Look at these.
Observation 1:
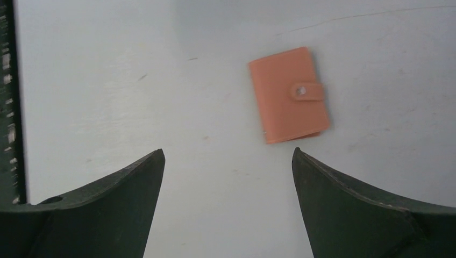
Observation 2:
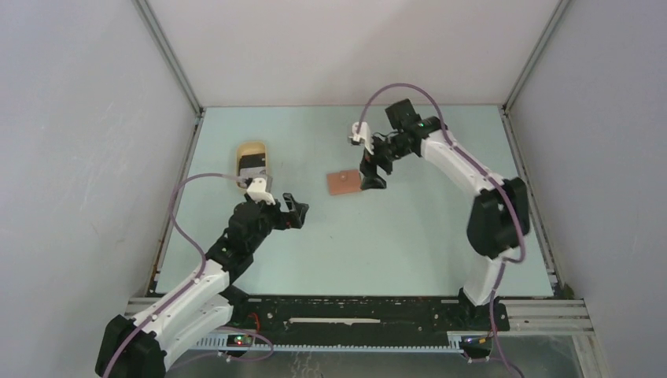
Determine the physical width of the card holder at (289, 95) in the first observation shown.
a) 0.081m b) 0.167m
a)

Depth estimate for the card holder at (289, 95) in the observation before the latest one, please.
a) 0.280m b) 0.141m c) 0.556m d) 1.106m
a)

